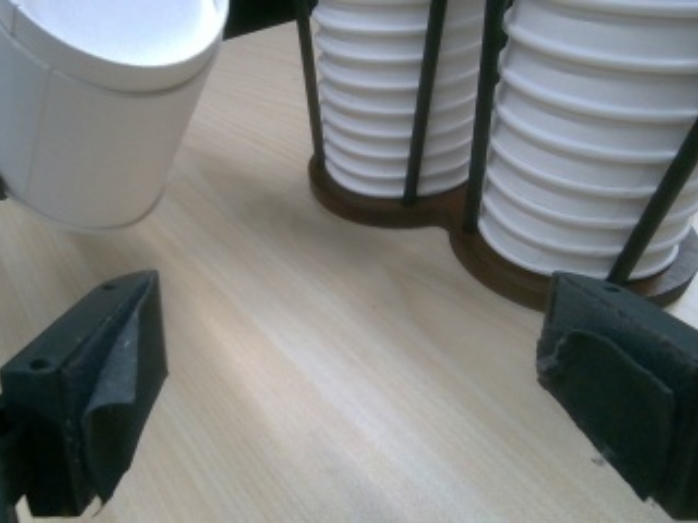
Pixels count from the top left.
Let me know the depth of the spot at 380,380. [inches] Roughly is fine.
7 inches.
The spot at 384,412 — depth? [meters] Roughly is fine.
0.17 meters.
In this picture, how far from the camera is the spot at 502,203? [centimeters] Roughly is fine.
21 centimeters.
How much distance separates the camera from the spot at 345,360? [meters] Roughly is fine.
0.19 meters.
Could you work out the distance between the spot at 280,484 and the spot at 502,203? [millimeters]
141 millimeters.
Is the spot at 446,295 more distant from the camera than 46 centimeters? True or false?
False.
